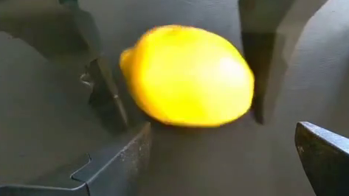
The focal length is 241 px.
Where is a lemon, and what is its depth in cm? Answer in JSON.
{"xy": [186, 74], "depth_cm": 11.1}
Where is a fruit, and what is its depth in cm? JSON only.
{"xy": [129, 74], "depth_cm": 11.6}
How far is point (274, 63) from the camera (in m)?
0.122
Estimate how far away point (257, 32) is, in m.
0.124
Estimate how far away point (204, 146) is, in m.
0.153
